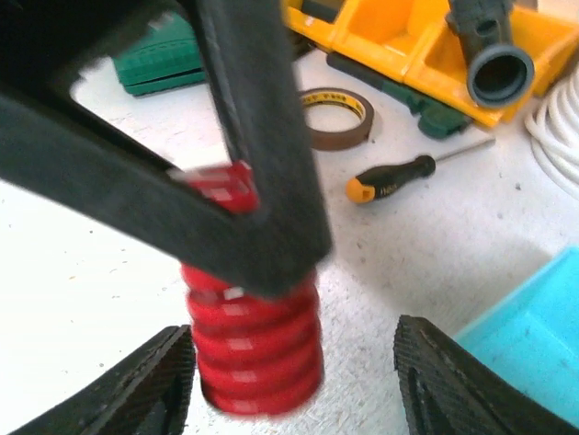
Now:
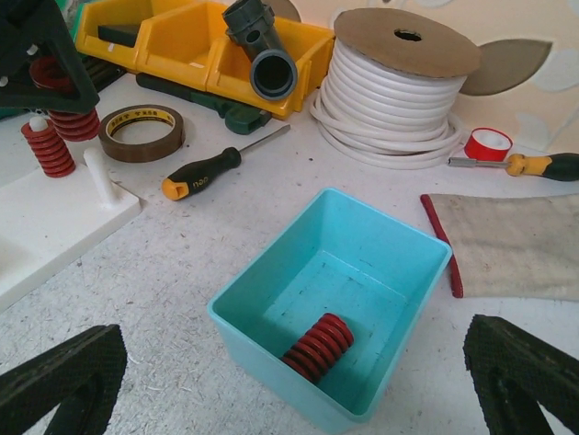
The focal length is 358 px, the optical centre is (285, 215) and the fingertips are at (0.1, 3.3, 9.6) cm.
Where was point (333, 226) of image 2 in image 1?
[557, 293]
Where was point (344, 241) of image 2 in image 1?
[567, 315]
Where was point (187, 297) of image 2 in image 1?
[357, 321]
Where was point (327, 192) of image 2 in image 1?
[569, 255]
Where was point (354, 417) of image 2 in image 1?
out of view
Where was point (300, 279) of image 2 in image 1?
[494, 341]
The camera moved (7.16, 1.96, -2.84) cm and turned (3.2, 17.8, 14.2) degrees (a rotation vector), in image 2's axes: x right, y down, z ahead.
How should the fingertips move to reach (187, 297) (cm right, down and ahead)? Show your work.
In image 1: (357, 321)
Lens distortion: small
Corrected for the turn = (357, 321) rotated by (-3.2, -17.8, -14.2) degrees = (272, 333)
Shift in x = 272 - 187 = 85 px
Pixels from centre = 272 - 285 = -13 px
Depth = (focal length * move right - pixels from centre * move ahead) / shift = (358 * 7.16 - (-13) * (-2.84)) / 85 = (2563.28 - 36.92) / 85 = 2526.36 / 85 = 29.7 cm
Right of the camera = (x - centre x) * depth / focal length = (187 - 285) * 29.7 / 358 = -8.1 cm
Down from the camera = (y - centre y) * depth / focal length = (297 - 215) * 29.7 / 358 = 6.8 cm
Offset = (right, down, depth) - fingertips = (-8.1, 6.8, 29.7) - (0.1, 3.3, 9.6) = (-8.2, 3.5, 20.1) cm
Between the fingers? no
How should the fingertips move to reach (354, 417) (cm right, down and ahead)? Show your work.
In image 1: out of view, so can't triangulate
Estimated depth ≈ 17.9 cm
Right of the camera = (x - centre x) * depth / focal length = (354 - 285) * 17.9 / 358 = 3.4 cm
Down from the camera = (y - centre y) * depth / focal length = (417 - 215) * 17.9 / 358 = 10.1 cm
Offset = (right, down, depth) - fingertips = (3.4, 10.1, 17.9) - (0.1, 3.3, 9.6) = (3.3, 6.8, 8.3) cm
Between the fingers? no
